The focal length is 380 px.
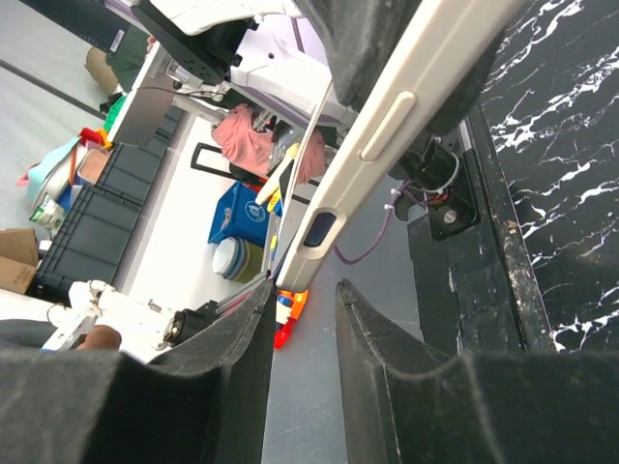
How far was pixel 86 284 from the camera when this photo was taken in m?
0.908

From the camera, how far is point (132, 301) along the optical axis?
976 millimetres

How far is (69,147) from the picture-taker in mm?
2251

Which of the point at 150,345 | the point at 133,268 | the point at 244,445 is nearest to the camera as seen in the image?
the point at 244,445

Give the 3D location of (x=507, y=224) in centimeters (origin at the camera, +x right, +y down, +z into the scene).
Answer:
(23.3, -1.3, 44.6)

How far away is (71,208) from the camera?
2074 millimetres

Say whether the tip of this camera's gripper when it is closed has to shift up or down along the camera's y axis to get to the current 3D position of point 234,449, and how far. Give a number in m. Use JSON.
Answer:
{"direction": "down", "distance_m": 0.021}

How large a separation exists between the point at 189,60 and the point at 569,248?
447 mm

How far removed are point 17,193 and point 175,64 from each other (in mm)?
2009

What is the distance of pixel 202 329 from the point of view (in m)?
1.002

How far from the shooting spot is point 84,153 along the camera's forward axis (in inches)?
90.74

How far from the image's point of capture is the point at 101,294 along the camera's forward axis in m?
0.941

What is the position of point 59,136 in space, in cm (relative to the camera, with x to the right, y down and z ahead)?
(-172.1, -68.1, 257.6)

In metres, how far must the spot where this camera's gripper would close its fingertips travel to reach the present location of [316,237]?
0.047

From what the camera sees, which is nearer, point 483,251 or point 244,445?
point 244,445

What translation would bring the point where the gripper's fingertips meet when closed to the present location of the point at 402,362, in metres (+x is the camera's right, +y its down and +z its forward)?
(0.019, 0.004, -0.080)

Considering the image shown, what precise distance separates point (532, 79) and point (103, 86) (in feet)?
10.232

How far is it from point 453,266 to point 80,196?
2244 millimetres

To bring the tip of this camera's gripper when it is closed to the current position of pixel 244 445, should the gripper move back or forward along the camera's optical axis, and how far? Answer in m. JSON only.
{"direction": "back", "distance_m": 0.072}

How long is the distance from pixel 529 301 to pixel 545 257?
48 mm

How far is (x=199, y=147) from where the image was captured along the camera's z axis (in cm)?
201.8

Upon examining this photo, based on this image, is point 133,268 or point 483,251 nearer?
point 483,251

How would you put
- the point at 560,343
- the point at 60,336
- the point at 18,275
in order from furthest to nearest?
1. the point at 18,275
2. the point at 60,336
3. the point at 560,343

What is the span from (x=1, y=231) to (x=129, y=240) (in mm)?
592

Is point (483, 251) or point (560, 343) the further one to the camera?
point (483, 251)

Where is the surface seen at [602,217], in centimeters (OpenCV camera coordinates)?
(28.1, -1.8, 36.1)

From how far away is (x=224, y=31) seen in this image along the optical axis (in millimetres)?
413
